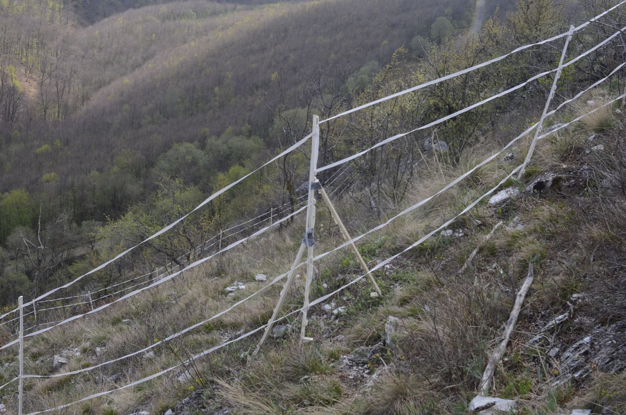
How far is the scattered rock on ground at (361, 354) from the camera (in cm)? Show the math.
Edge pixels: (350, 354), (369, 354)
Real span ≈ 12.6 cm
Span in the image = 369 - 350 = 19 px
Focal length ≈ 470 px
Depth = focal length × real span / span in the image = 470 × 12.6 / 19 = 311.7 cm
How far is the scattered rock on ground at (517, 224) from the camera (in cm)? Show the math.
Edge pixels: (507, 229), (520, 218)
Real span ≈ 12.1 cm
Span in the image = √((520 - 507)² + (229 - 218)²) = 17 px
Depth = focal length × real span / span in the image = 470 × 12.1 / 17 = 334.5 cm
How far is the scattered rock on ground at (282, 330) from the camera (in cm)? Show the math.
Edge pixels: (272, 329), (290, 329)
Real span ≈ 13.6 cm
Span in the image = 290 - 272 = 18 px
Depth = focal length × real span / span in the image = 470 × 13.6 / 18 = 355.1 cm
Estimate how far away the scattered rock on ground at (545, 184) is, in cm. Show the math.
Edge pixels: (529, 193), (559, 174)
Real span ≈ 28.3 cm
Span in the image = √((559 - 529)² + (193 - 174)²) = 36 px
Depth = focal length × real span / span in the image = 470 × 28.3 / 36 = 369.5 cm
